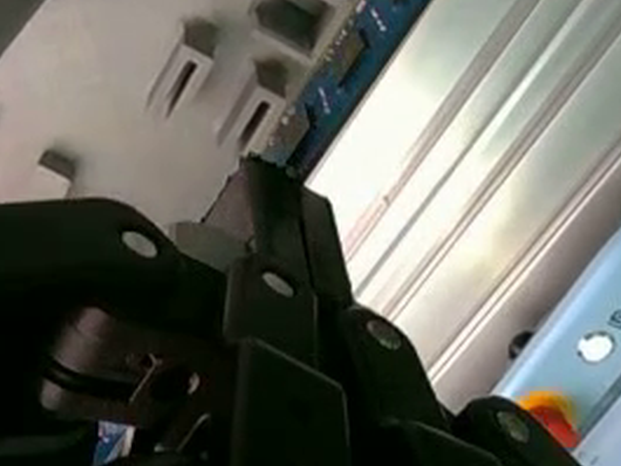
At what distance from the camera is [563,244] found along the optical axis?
474 millimetres

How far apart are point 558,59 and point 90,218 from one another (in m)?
0.353

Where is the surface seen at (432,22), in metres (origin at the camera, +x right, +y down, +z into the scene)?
(0.052, -0.091, 0.418)

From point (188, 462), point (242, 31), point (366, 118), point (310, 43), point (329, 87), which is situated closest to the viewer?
point (188, 462)

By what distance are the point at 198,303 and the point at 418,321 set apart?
0.379 meters

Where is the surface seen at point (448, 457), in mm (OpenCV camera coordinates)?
(15, 25, 102)

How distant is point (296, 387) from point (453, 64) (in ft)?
1.137

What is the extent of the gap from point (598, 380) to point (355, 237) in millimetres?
137

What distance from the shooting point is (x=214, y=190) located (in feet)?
1.445

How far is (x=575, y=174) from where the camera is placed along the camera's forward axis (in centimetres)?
45.7

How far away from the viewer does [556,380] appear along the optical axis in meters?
0.460

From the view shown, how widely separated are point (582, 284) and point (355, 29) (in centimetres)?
29.0

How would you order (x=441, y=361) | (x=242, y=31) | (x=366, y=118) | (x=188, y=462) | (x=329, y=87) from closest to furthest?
1. (x=188, y=462)
2. (x=329, y=87)
3. (x=242, y=31)
4. (x=366, y=118)
5. (x=441, y=361)

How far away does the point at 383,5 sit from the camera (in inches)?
7.14

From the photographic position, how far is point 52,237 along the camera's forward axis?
106 mm

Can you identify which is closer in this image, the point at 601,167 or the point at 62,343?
the point at 62,343

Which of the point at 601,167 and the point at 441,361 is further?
the point at 441,361

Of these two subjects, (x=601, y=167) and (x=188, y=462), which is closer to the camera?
(x=188, y=462)

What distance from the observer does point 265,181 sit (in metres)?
0.160

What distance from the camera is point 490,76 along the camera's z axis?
432 millimetres

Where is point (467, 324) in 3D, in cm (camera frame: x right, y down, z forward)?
(8.0, 4.8, 49.2)

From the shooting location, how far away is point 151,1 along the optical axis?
399mm

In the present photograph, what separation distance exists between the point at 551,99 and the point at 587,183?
0.048 m
